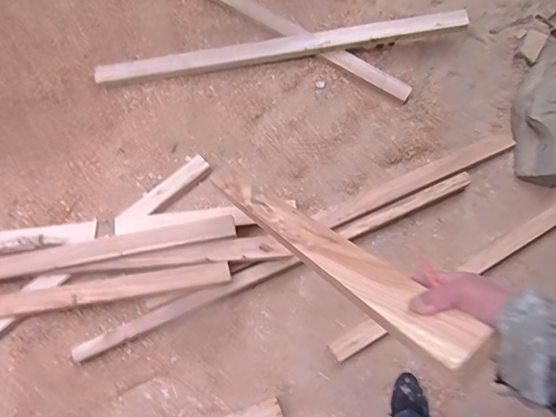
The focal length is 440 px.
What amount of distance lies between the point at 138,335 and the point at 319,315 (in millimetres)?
533

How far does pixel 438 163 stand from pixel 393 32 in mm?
506

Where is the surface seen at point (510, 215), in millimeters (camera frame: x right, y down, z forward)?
(754, 22, 1473)

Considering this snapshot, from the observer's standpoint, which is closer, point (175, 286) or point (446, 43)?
point (175, 286)

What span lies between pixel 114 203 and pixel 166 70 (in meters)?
0.509

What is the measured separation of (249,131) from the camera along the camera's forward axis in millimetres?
1508

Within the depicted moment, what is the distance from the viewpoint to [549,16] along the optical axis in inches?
65.12

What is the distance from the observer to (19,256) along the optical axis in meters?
1.250

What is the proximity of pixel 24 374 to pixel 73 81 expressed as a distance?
0.970 metres

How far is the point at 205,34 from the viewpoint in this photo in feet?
5.297

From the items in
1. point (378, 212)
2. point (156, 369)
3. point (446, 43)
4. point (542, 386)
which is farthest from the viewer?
point (446, 43)

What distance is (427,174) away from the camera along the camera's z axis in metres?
1.456

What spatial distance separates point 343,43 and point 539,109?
67.2 cm

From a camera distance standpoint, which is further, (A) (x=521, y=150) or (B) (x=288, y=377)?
(A) (x=521, y=150)

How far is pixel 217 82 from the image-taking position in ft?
5.138

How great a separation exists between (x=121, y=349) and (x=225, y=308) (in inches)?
12.63

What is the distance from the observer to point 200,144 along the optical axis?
1.499m

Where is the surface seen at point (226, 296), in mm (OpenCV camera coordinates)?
(-156, 264, 1323)

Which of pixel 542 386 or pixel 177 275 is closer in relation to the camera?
pixel 542 386

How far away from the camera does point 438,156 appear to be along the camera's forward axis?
1.501m

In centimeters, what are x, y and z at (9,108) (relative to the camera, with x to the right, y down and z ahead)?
(-92.8, -34.5, 150.5)

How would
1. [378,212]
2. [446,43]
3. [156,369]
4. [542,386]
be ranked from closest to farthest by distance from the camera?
1. [542,386]
2. [156,369]
3. [378,212]
4. [446,43]

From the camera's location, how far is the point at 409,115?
153.7 cm
